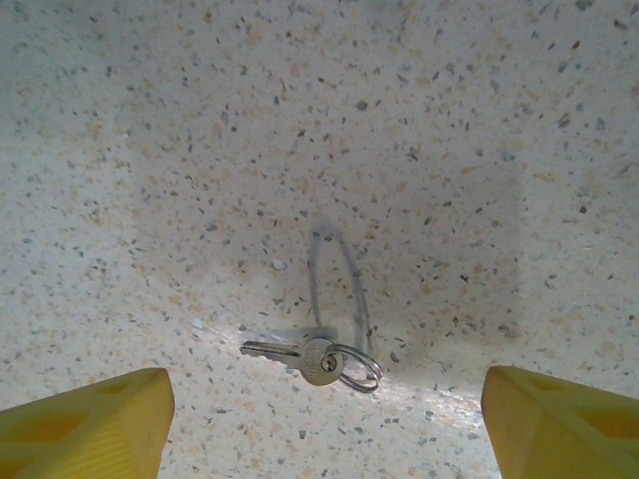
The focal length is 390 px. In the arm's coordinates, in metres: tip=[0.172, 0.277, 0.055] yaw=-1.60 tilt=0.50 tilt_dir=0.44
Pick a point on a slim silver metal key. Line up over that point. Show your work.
Slim silver metal key: at (305, 356)
Where the gripper would land: (357, 339)
Offset right in the image ≈ -0.019 m
Offset up in the image ≈ -0.007 m
Image right, in the arm's axes = (cos(yaw), sin(yaw)) = (cos(-1.60), sin(-1.60)) = (-0.029, -1.000)
Image up, in the arm's axes = (-sin(yaw), cos(yaw)) = (1.000, -0.029)
Move = offset right × image right + offset up × image up = -0.019 × (-0.029, -1.000) + (-0.007) × (1.000, -0.029) = (-0.006, 0.019) m
Goal = tip + move = (0.172, 0.277) + (-0.006, 0.019) = (0.166, 0.296) m
Distance to move = √((-0.006)² + 0.019²) = 0.01992 m
Lined up before the move (within 0.02 m)? 0.01992 < 0.02, so yes
